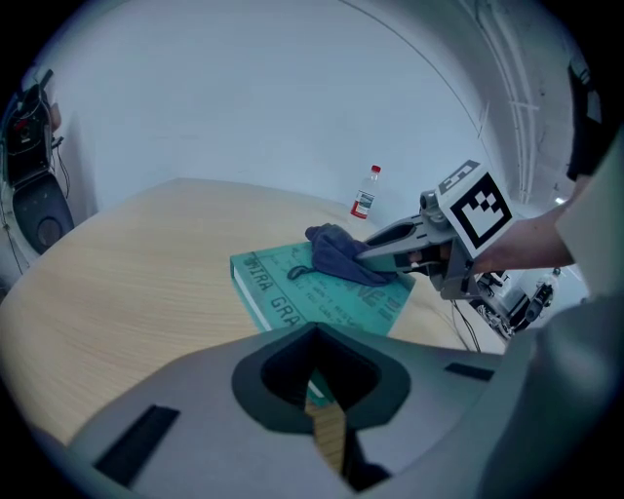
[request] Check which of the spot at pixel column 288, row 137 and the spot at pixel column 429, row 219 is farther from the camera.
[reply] spot at pixel column 288, row 137
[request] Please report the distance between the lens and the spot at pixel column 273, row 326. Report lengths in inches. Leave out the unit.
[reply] 4.7
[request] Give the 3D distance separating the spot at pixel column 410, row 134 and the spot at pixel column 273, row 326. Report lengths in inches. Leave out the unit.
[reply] 53.7
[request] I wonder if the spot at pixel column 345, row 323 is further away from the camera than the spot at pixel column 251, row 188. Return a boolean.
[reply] false
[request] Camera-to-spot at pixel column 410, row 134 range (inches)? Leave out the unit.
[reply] 30.9
